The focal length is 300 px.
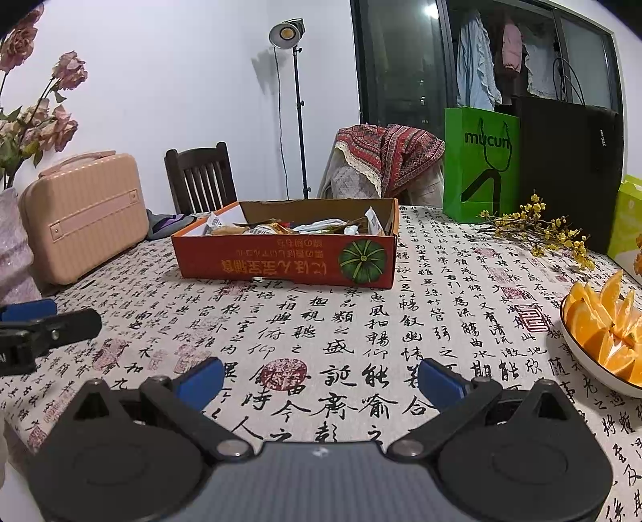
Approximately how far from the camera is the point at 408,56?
157.0 cm

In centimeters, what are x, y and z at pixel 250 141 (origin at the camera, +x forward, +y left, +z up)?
(156.1, 42.1, 87.1)

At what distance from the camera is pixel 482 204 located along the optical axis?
1.980 ft

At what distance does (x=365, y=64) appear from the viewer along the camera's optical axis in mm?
1621

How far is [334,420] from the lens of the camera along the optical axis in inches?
8.15

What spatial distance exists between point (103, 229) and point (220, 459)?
68.3 cm

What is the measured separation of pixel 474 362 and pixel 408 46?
2.26 meters

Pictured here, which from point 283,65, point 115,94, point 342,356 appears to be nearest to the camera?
point 342,356

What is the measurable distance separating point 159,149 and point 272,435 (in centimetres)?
106.1

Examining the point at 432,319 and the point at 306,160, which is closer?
the point at 432,319

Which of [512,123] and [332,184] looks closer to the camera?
[512,123]

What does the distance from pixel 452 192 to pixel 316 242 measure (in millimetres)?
448

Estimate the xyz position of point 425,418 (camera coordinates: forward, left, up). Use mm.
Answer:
(198, -77, -96)

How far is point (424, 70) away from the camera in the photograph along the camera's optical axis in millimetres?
1597

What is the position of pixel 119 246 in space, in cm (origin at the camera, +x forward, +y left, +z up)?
(57.9, 47.4, 10.1)

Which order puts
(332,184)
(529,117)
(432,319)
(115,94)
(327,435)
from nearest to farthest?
1. (327,435)
2. (432,319)
3. (529,117)
4. (115,94)
5. (332,184)

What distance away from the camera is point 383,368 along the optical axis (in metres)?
0.25

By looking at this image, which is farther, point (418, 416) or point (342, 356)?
point (342, 356)

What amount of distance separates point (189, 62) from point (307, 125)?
3.107 feet

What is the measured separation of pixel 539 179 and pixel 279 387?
677 mm

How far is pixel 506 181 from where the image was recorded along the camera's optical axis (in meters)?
0.57

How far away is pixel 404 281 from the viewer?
391mm

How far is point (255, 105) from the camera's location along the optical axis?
156.0 cm
